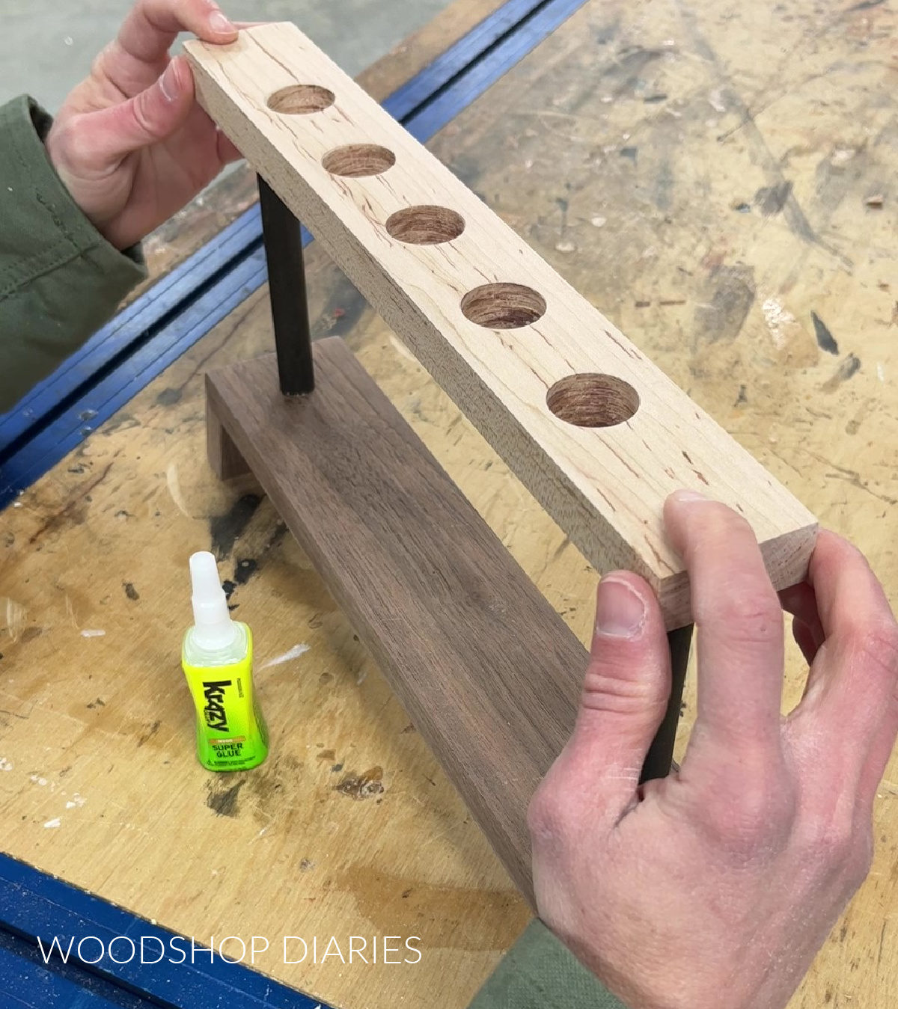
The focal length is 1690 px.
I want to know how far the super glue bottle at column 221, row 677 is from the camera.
Around 0.574 m

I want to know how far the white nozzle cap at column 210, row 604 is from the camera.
Around 0.566 m

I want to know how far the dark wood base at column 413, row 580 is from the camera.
Around 0.614 m

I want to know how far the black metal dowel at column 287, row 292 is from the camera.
Around 0.667 m

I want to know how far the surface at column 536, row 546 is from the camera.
Around 0.678 m

